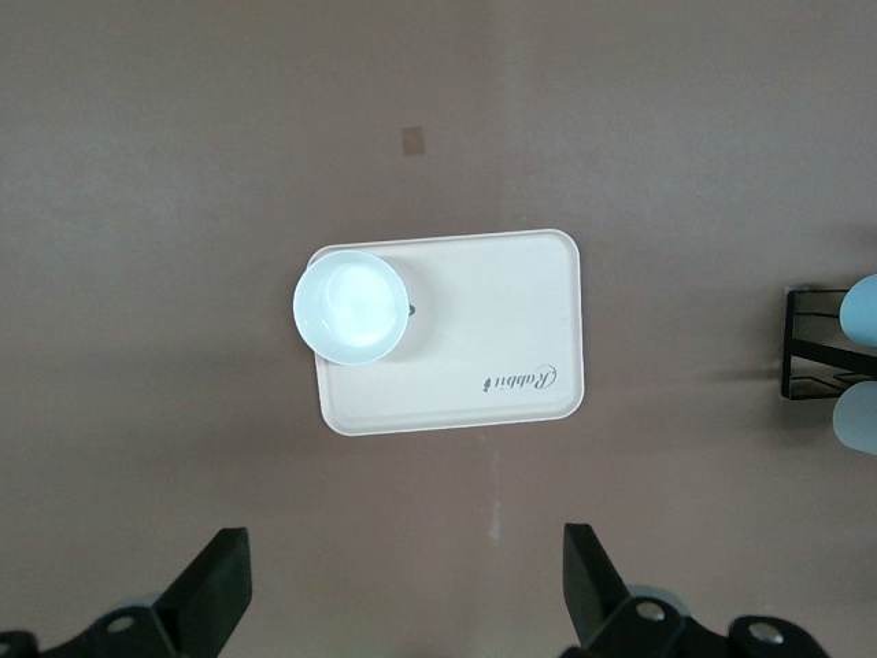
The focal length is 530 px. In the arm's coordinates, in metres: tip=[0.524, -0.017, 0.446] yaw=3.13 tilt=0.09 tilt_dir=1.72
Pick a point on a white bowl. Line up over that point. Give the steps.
White bowl: at (351, 298)
Where the gripper would land: (428, 321)
Error right in the image ≈ -0.082 m
Error up in the image ≈ 0.031 m
Image right, in the arm's axes = (cos(yaw), sin(yaw)) = (cos(3.13), sin(3.13)) = (-1.000, 0.012)
Image up, in the arm's axes = (-sin(yaw), cos(yaw)) = (-0.012, -1.000)
Move = error right × image right + error up × image up = -0.082 × (-1.000, 0.012) + 0.031 × (-0.012, -1.000) = (0.082, -0.032) m
Goal = tip + move = (0.524, -0.017) + (0.082, -0.032) = (0.606, -0.049) m
Length of the move = √(0.082² + (-0.032)²) = 0.088 m
Already lined up (within 0.02 m)? 0.088 ≥ 0.02, so no
